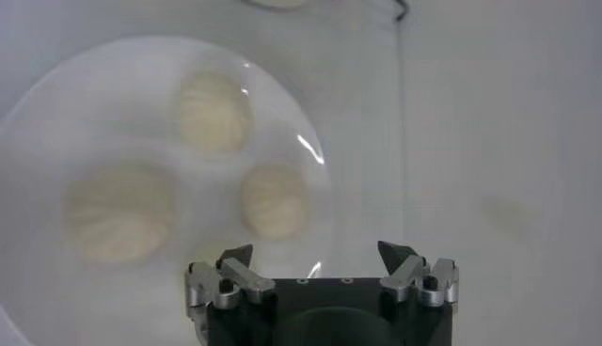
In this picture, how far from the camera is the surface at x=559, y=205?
Roughly 37.5 centimeters
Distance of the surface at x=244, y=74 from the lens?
Roughly 33.4 centimeters
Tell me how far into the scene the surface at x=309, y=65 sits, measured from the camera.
Roughly 43.2 centimeters
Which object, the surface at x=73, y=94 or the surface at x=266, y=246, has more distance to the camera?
The surface at x=266, y=246
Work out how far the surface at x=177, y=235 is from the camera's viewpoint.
Roughly 29.2 centimeters
